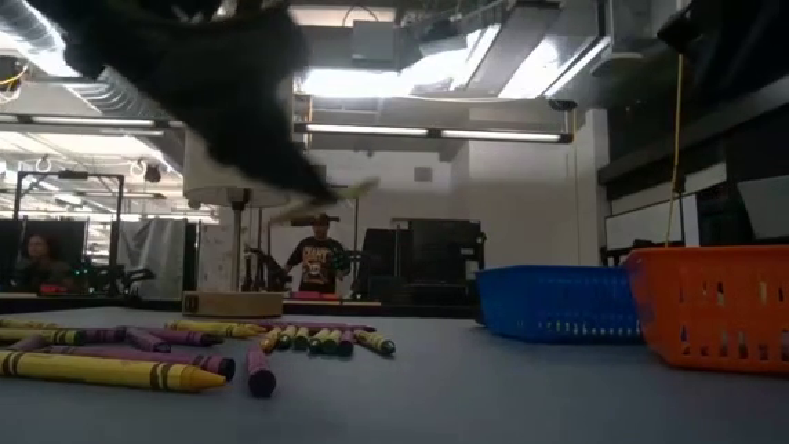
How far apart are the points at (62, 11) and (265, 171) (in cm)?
18.4
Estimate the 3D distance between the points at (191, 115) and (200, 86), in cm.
1.6
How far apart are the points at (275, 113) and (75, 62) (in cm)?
15.2
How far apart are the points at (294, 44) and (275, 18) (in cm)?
2.2
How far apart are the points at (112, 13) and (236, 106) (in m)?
0.117
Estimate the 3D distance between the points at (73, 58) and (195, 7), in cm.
9.2
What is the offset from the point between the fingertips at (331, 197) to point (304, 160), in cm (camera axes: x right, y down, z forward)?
-1.9, -2.5, -1.5
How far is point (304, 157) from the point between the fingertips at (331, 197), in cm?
3.6
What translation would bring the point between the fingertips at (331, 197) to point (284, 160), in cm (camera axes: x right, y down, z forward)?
-3.3, -2.5, -1.6
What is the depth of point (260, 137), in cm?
30.8
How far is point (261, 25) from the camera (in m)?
0.311
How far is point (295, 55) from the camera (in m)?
0.335
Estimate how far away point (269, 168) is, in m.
0.317
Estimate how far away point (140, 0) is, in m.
0.309
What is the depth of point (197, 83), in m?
0.240
